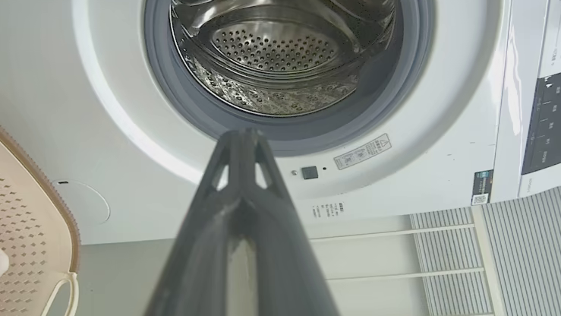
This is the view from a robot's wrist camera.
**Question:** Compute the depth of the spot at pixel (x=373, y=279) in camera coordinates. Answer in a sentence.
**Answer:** It's about 202.8 centimetres away.

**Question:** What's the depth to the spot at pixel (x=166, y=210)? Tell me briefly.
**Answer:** Depth: 63.0 centimetres.

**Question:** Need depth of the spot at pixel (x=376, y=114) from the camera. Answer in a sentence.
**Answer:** The depth is 51.8 centimetres.

